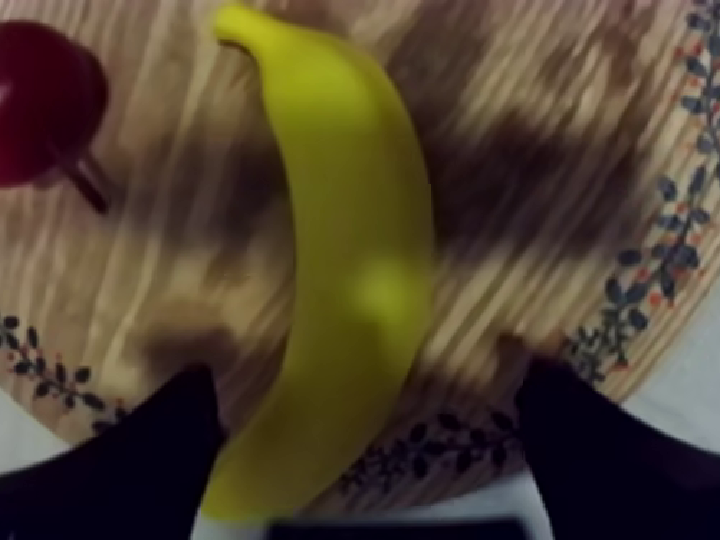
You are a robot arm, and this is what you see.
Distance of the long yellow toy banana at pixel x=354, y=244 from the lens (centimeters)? From the viewpoint of this photo, the long yellow toy banana at pixel x=354, y=244 is 13.8 centimeters away.
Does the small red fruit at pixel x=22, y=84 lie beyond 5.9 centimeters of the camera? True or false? true
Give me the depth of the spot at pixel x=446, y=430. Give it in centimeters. The range from the camera to the spot at pixel x=446, y=430 is 17.8 centimeters.
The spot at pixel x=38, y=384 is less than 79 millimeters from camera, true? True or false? false
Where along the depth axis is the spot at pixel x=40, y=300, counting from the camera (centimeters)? The spot at pixel x=40, y=300 sits 18.1 centimeters from the camera.
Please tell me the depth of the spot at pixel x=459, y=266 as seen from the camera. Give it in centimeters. The camera is separated from the spot at pixel x=459, y=266 by 17.2 centimeters.
